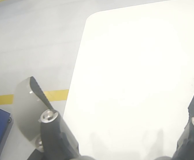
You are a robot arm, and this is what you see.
Prompt: How far from the camera would you say the white table at (x=149, y=41) is?
Response: 37.8 centimeters

Prompt: So how far away from us is pixel (x=37, y=55) in this picture?
Response: 169.4 centimeters

Prompt: Between the white table at (x=149, y=41) and pixel (x=146, y=136), what's the distance?
Response: 25.9 centimeters

Prompt: Where along the depth axis is pixel (x=39, y=35), counting from the camera?
Response: 193.9 centimeters

Prompt: 80 centimeters: is pixel (x=135, y=3) farther than that from the camera? Reply YES or NO.
Response: YES

Prompt: please estimate depth for pixel (x=132, y=104)
Response: 29.0 centimeters

